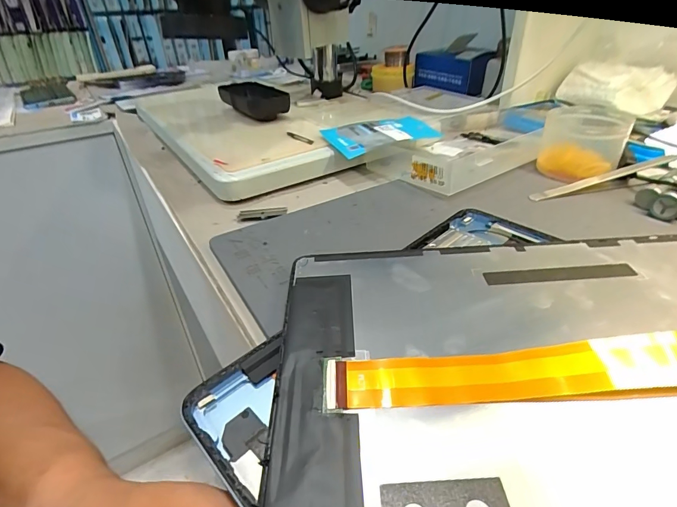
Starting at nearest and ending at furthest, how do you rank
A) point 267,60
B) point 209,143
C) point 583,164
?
point 583,164, point 209,143, point 267,60

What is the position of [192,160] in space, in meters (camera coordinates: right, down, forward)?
(-0.142, -0.091, 0.381)

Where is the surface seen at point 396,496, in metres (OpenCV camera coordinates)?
(0.019, 0.078, 0.124)

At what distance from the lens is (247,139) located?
41.3 cm

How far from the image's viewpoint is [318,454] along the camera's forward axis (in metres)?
0.14

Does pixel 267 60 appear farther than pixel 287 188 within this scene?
Yes

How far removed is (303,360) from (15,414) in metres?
0.19

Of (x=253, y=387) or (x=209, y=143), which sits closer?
(x=253, y=387)

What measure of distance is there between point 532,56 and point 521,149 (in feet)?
0.47

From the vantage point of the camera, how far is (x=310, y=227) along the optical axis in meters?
0.29

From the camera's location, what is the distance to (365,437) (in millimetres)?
141

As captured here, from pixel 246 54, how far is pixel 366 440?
107.5 centimetres

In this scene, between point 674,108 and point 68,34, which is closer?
point 674,108

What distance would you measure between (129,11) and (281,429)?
1.14 metres

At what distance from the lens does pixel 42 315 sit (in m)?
0.73

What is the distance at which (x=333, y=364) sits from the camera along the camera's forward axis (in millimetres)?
166

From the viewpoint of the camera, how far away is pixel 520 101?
1.560 feet

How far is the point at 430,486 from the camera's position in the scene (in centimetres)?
12.6

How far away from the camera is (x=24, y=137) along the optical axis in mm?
551

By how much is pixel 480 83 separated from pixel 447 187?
0.35 metres

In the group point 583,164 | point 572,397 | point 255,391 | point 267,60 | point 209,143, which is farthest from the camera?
point 267,60

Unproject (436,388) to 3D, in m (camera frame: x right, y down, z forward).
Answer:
(0.039, 0.054, 0.155)

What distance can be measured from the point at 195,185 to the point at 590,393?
35.1 cm
